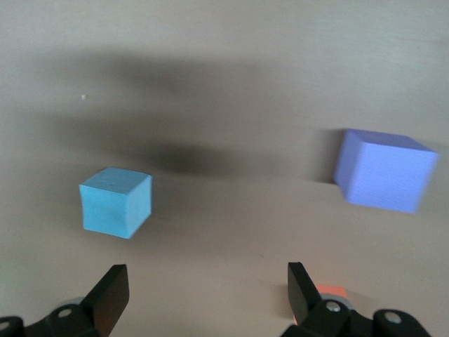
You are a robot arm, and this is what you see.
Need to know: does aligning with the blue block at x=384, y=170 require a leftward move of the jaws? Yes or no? no
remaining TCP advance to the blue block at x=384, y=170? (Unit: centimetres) Depth-wise, along the approach, the blue block at x=384, y=170 lies in front of the fingers by 8.4 cm.
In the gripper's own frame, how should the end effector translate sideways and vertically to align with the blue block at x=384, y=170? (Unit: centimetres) The in-plane displacement from the gripper axis to the blue block at x=384, y=170 amounts to 15.4 cm to the right and 5.0 cm up.
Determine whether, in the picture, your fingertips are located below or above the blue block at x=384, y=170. In the picture, the fingertips are below the blue block at x=384, y=170.
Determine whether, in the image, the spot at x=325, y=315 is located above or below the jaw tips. The spot at x=325, y=315 appears below the jaw tips in the image.
